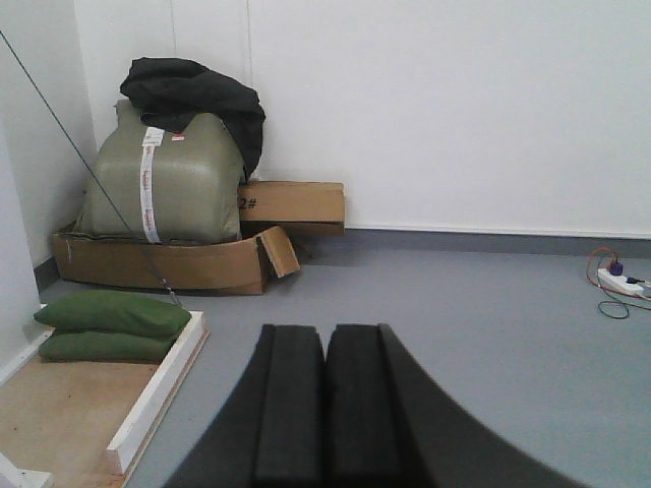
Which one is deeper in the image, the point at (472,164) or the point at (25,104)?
the point at (472,164)
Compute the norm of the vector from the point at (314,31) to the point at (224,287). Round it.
4 feet
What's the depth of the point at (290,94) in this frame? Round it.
8 feet
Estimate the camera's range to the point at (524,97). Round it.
7 feet
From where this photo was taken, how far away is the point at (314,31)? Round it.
7 feet
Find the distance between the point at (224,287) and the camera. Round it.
7 feet
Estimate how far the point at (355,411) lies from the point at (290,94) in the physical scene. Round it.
8 feet
